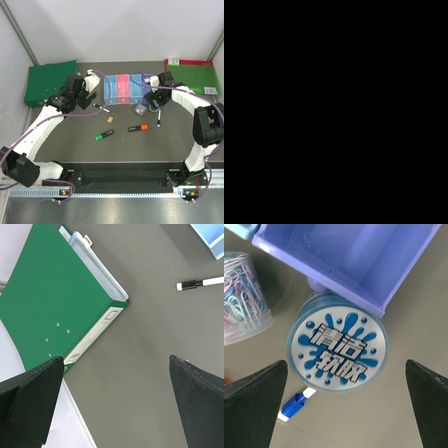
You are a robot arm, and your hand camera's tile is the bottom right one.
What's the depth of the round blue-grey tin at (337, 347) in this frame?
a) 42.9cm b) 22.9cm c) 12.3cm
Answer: c
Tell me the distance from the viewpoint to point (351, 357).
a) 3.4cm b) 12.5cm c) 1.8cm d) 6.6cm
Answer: b
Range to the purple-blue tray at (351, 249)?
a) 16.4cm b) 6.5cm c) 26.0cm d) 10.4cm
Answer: a
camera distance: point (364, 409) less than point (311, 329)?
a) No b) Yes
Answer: a
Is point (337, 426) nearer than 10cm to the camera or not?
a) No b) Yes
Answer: a
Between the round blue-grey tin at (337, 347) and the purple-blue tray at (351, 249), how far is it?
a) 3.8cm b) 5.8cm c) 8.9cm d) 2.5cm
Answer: c
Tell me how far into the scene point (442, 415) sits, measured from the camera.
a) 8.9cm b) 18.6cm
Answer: a
